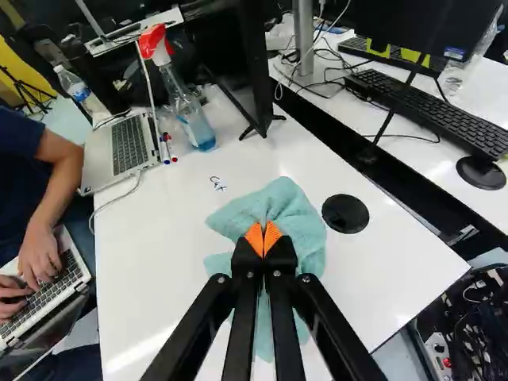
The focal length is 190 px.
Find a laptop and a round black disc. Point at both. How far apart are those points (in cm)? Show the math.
Laptop: pixel (122, 148), depth: about 58.3 cm
Round black disc: pixel (344, 213), depth: about 37.4 cm
Difference across the image: about 62.4 cm
Depth difference = 58.3 - 37.4 = 20.9 cm
Total distance = sqrt(difference across the image^2 + depth difference^2) = sqrt(62.4^2 + 20.9^2) = 65.8 cm
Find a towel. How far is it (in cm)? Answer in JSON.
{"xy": [281, 202], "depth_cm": 20.4}
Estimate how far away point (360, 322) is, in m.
0.27
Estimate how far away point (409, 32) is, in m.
0.37
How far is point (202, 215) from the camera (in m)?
0.42
